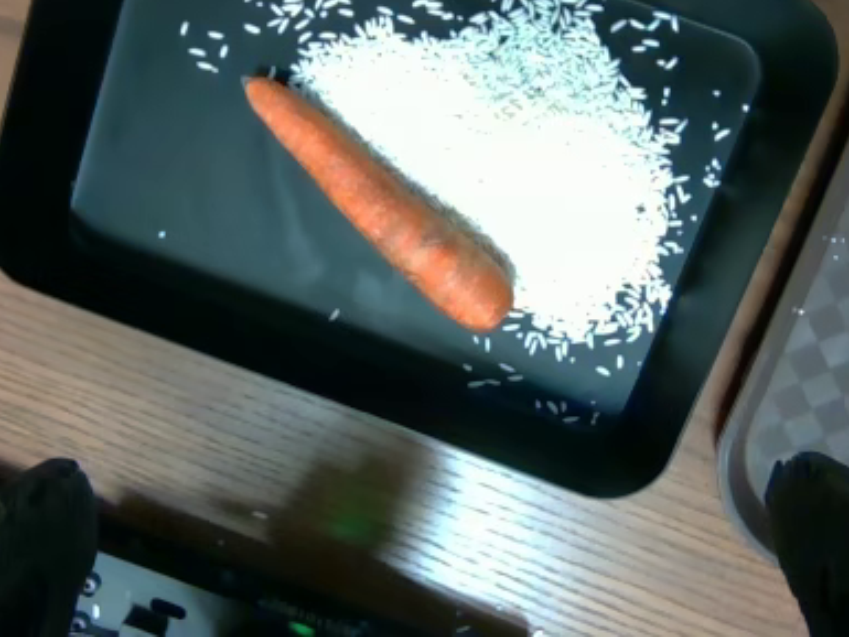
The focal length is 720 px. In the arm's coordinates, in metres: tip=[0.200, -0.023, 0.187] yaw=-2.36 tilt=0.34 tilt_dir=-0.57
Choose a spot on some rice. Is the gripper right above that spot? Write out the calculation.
Rice: at (543, 122)
Going straight down, the gripper lands at: (457, 275)
Error right in the picture ≈ 0.031 m
Error up in the picture ≈ 0.058 m
Picture right, in the arm's axes = (cos(yaw), sin(yaw)) = (cos(-2.36), sin(-2.36)) = (-0.710, -0.704)
Picture up, in the arm's axes = (-sin(yaw), cos(yaw)) = (0.704, -0.710)
Move = error right · picture right + error up · picture up = 0.031 · (-0.710, -0.704) + 0.058 · (0.704, -0.710) = (0.019, -0.063) m
Target = tip + move = (0.200, -0.023) + (0.019, -0.063) = (0.219, -0.086) m
Distance to move = √(0.019² + (-0.063)²) = 0.066 m
Lined up (within 0.02 m)? 0.066 ≥ 0.02, so no
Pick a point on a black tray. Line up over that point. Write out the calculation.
Black tray: at (146, 175)
Going straight down, the gripper lands at: (457, 275)
Error right in the picture ≈ -0.132 m
Error up in the picture ≈ 0.035 m
Picture right, in the arm's axes = (cos(yaw), sin(yaw)) = (cos(-2.36), sin(-2.36)) = (-0.710, -0.704)
Picture up, in the arm's axes = (-sin(yaw), cos(yaw)) = (0.704, -0.710)
Move = error right · picture right + error up · picture up = -0.132 · (-0.710, -0.704) + 0.035 · (0.704, -0.710) = (0.118, 0.068) m
Target = tip + move = (0.200, -0.023) + (0.118, 0.068) = (0.318, 0.045) m
Distance to move = √(0.118² + 0.068²) = 0.136 m
Lined up before moving (within 0.02 m)? 0.136 ≥ 0.02, so no
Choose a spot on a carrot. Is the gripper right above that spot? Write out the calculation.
Carrot: at (375, 203)
Going straight down, the gripper lands at: (457, 275)
Error right in the picture ≈ -0.032 m
Error up in the picture ≈ 0.026 m
Picture right, in the arm's axes = (cos(yaw), sin(yaw)) = (cos(-2.36), sin(-2.36)) = (-0.710, -0.704)
Picture up, in the arm's axes = (-sin(yaw), cos(yaw)) = (0.704, -0.710)
Move = error right · picture right + error up · picture up = -0.032 · (-0.710, -0.704) + 0.026 · (0.704, -0.710) = (0.041, 0.004) m
Target = tip + move = (0.200, -0.023) + (0.041, 0.004) = (0.241, -0.019) m
Distance to move = √(0.041² + 0.004²) = 0.041 m
Lined up (within 0.02 m)? 0.041 ≥ 0.02, so no
